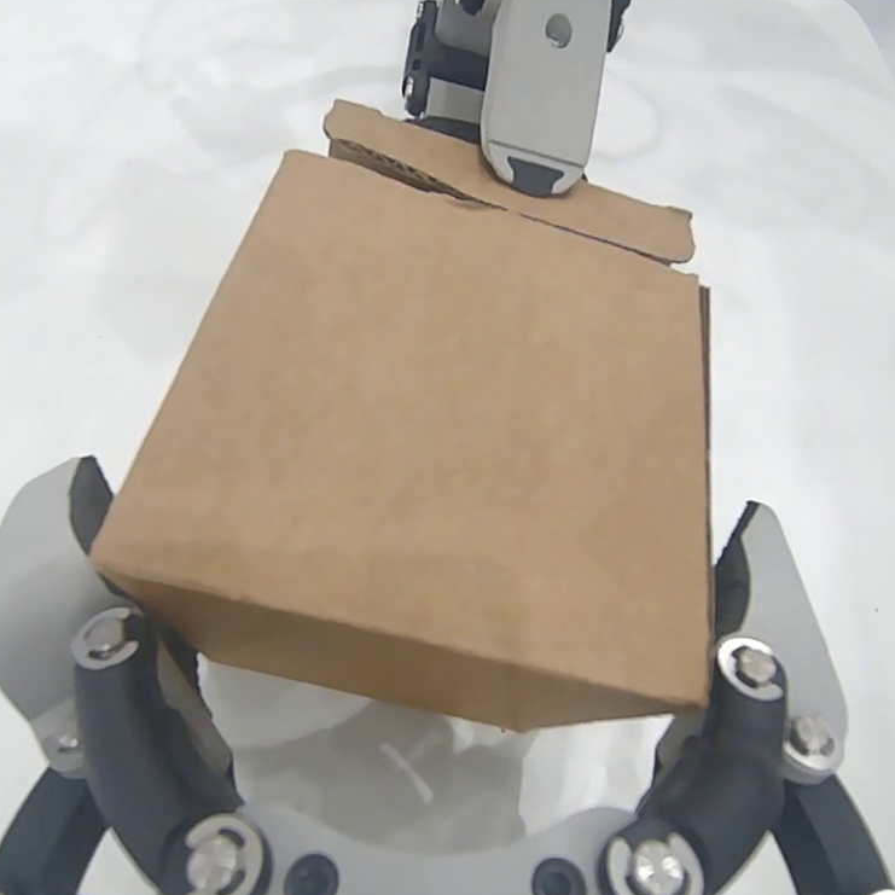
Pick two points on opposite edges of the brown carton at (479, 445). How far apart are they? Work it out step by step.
True size ≈ 8.1 cm
Edges: (189, 351), (707, 519)
Apparent size = √((707 - 189)² + (519 - 351)²) = 545 px
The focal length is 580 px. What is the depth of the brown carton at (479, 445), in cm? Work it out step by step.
Depth = focal length × true size / apparent size = 580 × 8.1 / 545 = 8.6 cm
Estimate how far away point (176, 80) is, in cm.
22.0
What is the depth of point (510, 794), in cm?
13.8
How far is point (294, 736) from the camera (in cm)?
13.4
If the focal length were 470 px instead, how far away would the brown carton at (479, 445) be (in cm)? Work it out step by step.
Depth = focal length × true size / apparent size = 470 × 8.1 / 545 = 7.0 cm
